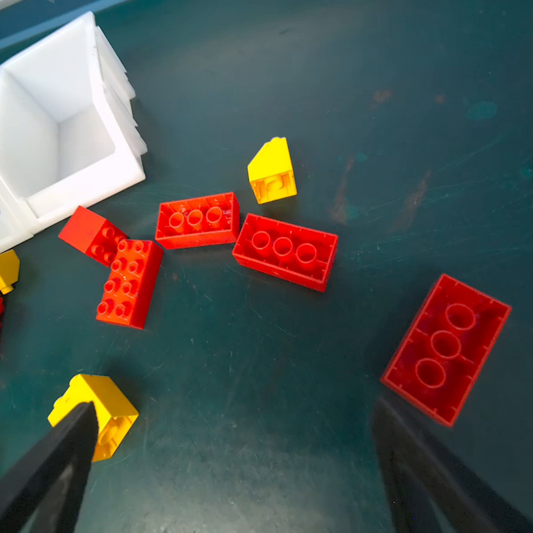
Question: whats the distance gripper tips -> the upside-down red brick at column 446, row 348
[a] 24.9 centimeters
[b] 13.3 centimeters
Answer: b

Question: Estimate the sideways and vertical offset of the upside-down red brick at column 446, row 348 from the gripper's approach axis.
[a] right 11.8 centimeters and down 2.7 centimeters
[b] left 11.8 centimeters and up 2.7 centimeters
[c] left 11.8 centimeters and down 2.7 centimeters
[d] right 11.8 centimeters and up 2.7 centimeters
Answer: a

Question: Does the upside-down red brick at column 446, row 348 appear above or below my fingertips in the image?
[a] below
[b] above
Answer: b

